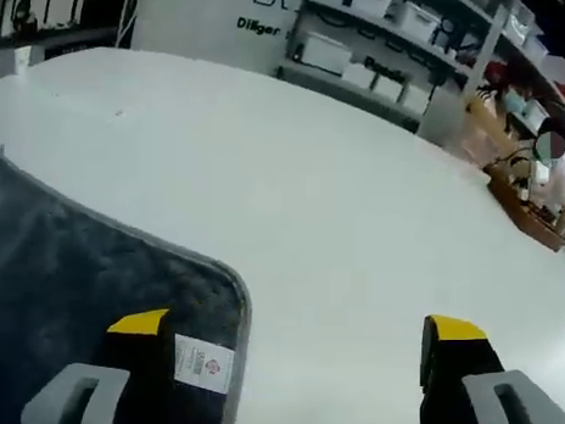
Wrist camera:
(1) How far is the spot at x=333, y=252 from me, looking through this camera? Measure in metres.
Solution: I'd estimate 0.242 m.
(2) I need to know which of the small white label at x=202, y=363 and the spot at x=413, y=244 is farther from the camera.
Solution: The spot at x=413, y=244 is further.
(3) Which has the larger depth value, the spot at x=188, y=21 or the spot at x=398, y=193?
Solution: The spot at x=188, y=21 lies farther out.
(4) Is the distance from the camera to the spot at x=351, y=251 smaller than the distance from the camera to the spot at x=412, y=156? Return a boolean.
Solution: True
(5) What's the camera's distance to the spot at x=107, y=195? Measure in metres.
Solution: 0.206 m, roughly.
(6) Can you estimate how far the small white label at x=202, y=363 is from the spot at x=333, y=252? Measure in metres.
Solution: roughly 0.157 m
